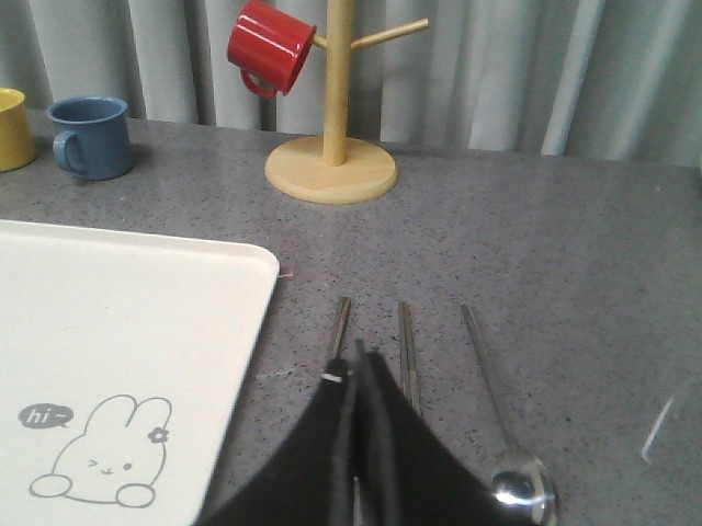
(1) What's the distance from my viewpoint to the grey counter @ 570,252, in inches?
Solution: 19.9 inches
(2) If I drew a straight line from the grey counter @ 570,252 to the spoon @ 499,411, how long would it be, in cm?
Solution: 21.5 centimetres
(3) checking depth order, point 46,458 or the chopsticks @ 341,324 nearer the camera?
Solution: Point 46,458
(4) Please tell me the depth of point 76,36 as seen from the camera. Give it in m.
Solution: 0.664 metres
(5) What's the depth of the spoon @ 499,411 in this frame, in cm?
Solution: 35.0 centimetres
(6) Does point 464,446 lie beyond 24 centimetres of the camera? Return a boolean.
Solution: True
